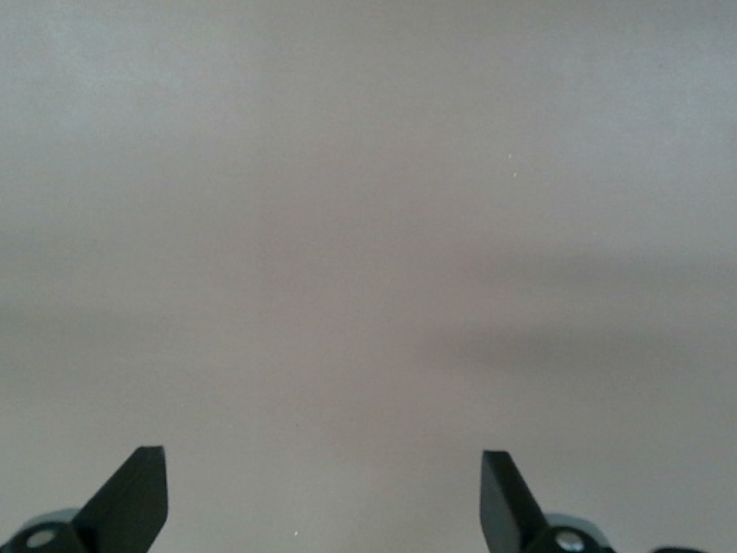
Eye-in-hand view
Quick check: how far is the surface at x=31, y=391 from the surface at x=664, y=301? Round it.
~70 cm

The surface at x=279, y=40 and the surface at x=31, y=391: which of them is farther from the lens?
the surface at x=31, y=391

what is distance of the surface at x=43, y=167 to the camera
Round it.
~53 cm

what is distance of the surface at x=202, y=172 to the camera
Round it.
~53 cm

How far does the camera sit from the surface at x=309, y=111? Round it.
~52 cm

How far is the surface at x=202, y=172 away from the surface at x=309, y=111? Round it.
~12 cm

